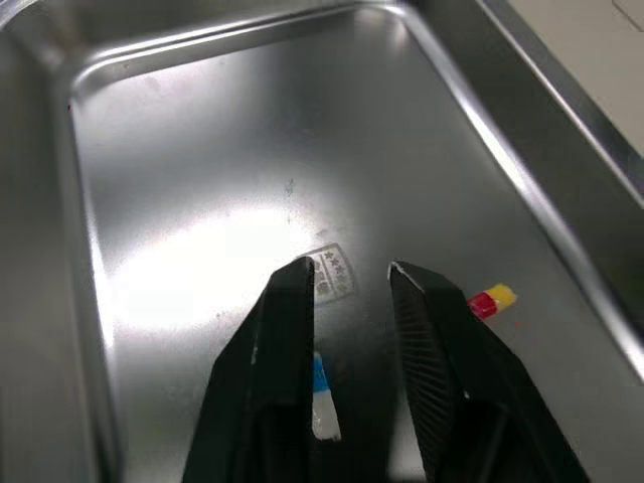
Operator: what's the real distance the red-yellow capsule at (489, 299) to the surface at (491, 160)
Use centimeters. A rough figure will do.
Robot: 6 centimeters
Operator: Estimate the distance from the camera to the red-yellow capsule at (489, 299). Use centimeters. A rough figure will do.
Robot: 13 centimeters
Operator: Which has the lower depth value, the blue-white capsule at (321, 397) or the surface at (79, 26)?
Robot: The blue-white capsule at (321, 397)
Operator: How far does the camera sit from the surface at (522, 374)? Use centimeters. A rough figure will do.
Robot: 6 centimeters
